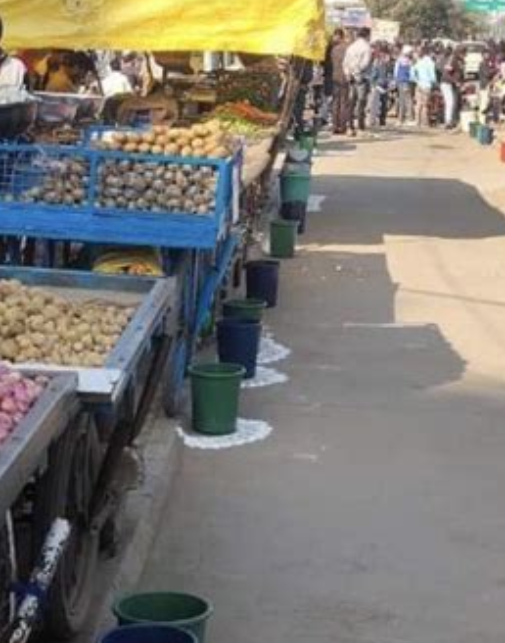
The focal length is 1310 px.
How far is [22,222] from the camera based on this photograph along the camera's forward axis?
283 inches

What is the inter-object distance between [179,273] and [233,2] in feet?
13.4

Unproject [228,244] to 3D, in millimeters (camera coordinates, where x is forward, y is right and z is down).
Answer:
(8910, -166, -522)

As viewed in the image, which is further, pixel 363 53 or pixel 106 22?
pixel 363 53

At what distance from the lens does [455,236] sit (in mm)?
14676

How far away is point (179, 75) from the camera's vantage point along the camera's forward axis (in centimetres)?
1571

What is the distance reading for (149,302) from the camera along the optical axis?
205 inches

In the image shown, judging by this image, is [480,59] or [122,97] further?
[480,59]

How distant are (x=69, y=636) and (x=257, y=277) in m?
6.04

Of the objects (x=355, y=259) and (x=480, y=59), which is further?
(x=480, y=59)

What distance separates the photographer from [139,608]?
4.17 meters

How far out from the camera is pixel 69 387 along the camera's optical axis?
3893 millimetres

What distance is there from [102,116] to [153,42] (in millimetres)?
1460

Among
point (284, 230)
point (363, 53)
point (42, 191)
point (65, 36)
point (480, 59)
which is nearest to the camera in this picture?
point (42, 191)

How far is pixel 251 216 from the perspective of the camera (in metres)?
11.2

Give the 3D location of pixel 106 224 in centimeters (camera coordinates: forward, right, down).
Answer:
(712, -79, -52)

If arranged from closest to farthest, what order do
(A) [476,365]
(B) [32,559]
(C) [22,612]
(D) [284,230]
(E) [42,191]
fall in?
(C) [22,612] → (B) [32,559] → (E) [42,191] → (A) [476,365] → (D) [284,230]

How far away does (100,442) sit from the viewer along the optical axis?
4915 mm

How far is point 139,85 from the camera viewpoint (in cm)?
1820

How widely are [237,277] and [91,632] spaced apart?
6.90m

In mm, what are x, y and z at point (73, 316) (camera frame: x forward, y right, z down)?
(4988, -682, -18)

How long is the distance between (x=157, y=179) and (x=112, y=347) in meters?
2.76

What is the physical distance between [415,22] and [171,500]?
73.1 m
